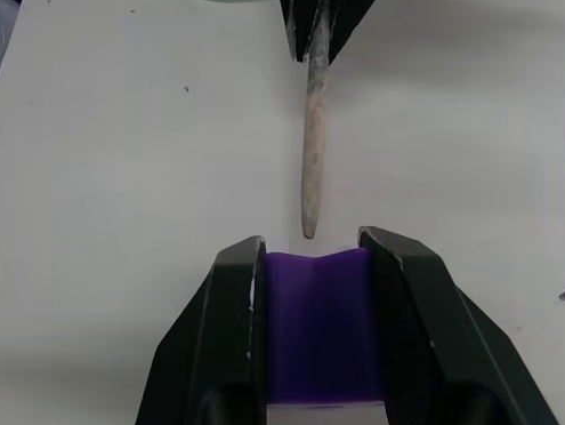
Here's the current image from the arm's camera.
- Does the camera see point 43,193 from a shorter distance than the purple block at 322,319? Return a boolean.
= False
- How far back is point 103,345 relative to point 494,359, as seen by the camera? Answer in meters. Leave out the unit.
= 0.043
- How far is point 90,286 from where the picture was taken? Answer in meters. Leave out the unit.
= 0.109
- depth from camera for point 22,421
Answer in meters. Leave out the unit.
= 0.099
